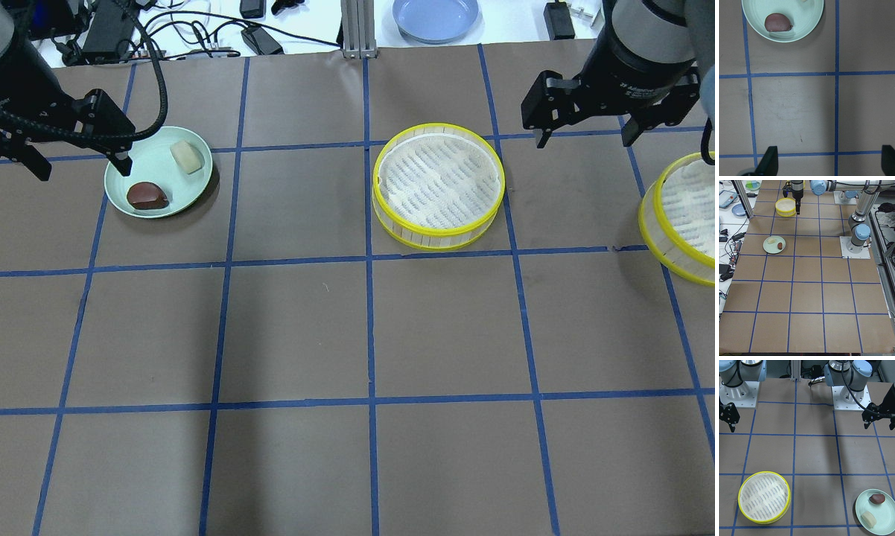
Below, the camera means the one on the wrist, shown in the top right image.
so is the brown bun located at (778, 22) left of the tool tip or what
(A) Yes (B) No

A

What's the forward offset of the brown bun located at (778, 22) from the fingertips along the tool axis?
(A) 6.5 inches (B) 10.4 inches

B

